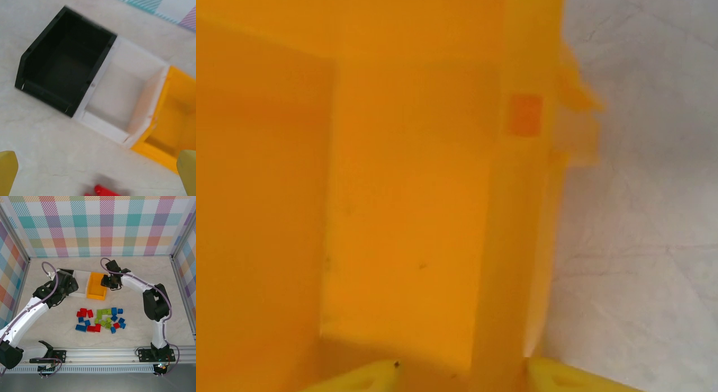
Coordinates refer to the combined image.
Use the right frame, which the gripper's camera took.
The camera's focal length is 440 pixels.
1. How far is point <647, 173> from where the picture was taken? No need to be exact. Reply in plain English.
Around 6 inches.
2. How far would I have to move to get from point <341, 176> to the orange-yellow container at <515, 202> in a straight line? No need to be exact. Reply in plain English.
Close to 5 inches.
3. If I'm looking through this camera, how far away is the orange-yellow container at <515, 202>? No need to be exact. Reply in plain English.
The orange-yellow container at <515, 202> sits about 3 inches away.
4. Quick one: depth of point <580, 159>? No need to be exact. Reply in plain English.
Looks like 6 inches.
